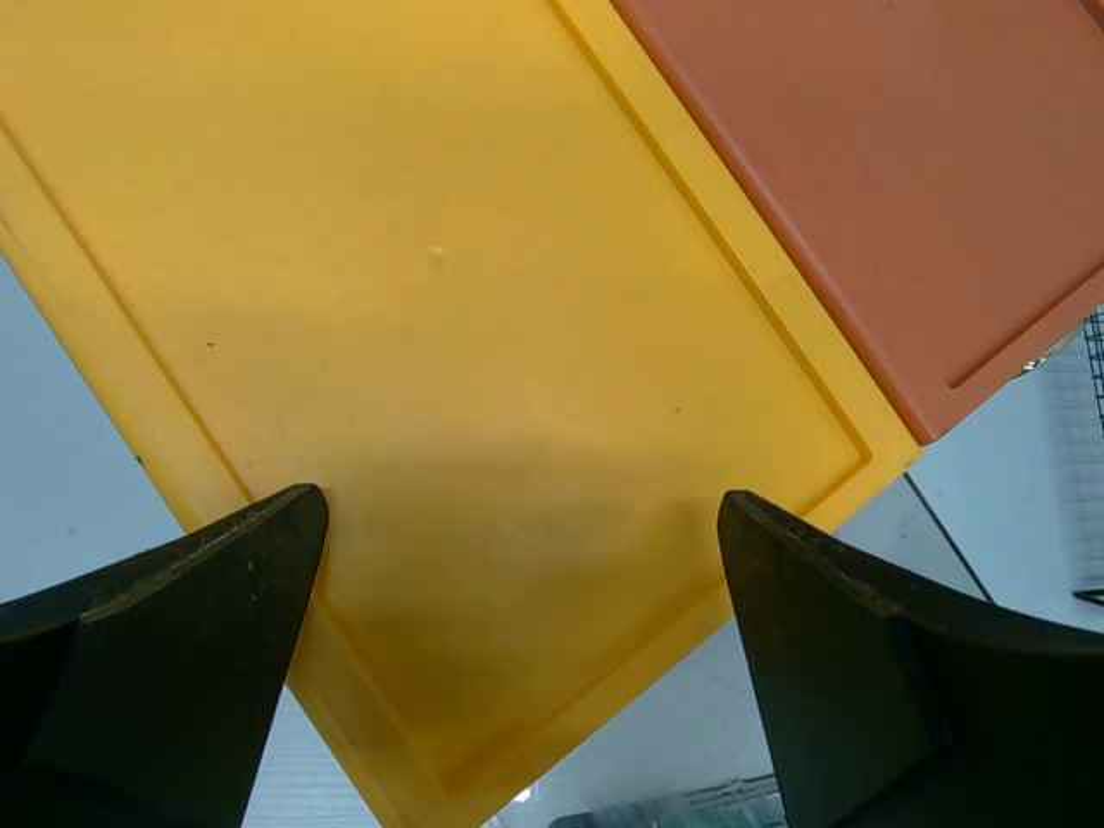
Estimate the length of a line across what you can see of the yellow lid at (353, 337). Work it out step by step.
Physical span: about 16.1 cm
Endpoints: (153, 475), (682, 112)
Span in pixels = sqrt((682 - 153)^2 + (475 - 112)^2) = 642 px
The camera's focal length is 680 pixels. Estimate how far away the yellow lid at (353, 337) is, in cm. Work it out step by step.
Depth = focal length * physical span / span in pixels = 680 * 16.1 / 642 = 17.1 cm
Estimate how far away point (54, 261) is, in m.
0.150
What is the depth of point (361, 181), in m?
0.167
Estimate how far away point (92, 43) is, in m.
0.160
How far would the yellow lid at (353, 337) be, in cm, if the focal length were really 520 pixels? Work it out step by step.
Depth = focal length * physical span / span in pixels = 520 * 16.1 / 642 = 13.0 cm
